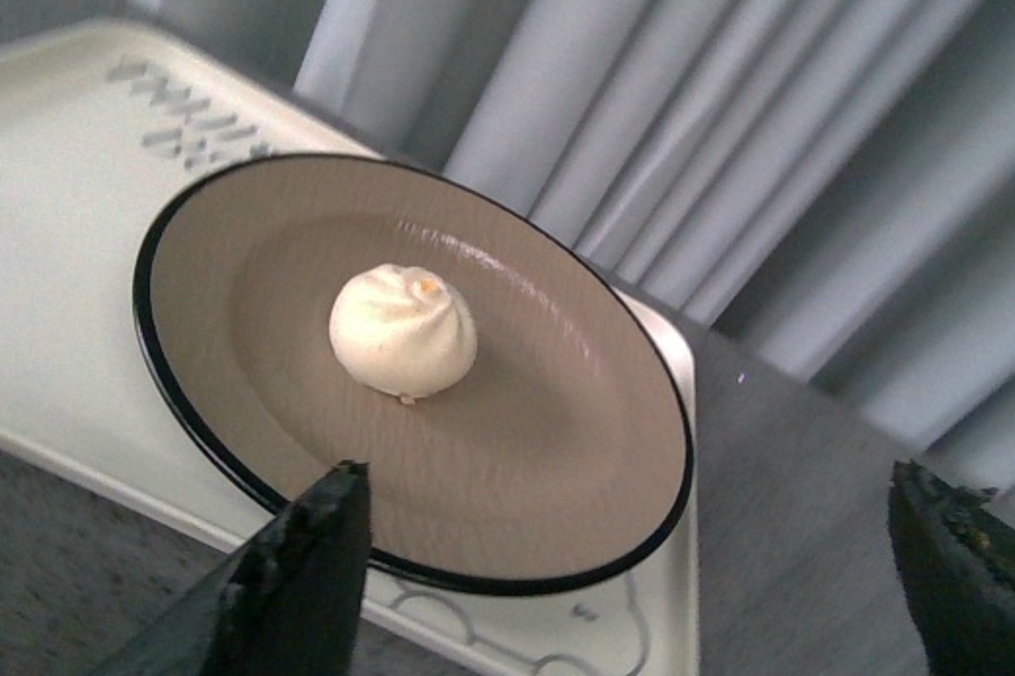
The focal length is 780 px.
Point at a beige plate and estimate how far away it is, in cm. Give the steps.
Position in the image: (538, 476)
Edge pixels: (149, 235), (681, 510)
Apparent size = √((681 − 149)² + (510 − 235)²) = 599 px
True size ≈ 20.8 cm
Distance from the camera = focal length × true size ÷ apparent size = 780 × 20.8 ÷ 599 = 27.1 cm
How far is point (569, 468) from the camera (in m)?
0.306
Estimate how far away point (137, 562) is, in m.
0.222
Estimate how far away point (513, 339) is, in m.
0.357
